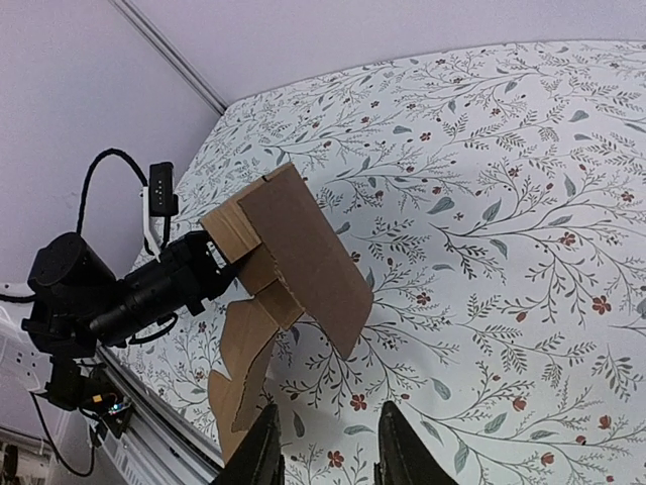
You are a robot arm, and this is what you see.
Which object, pixel (49,250) or pixel (153,117), has more distance to the camera? Reply in plain English.
My answer is pixel (153,117).
From the camera's point of view, is pixel (509,36) or pixel (456,430) farther away? Reply in plain English.
Pixel (509,36) is deeper.
What's the distance from my viewpoint to pixel (221,141)? Reply in plain English.
Estimated at 0.786 meters.
How far back from the lens is pixel (607,141)? Reply in plain English.
Roughly 0.299 meters.
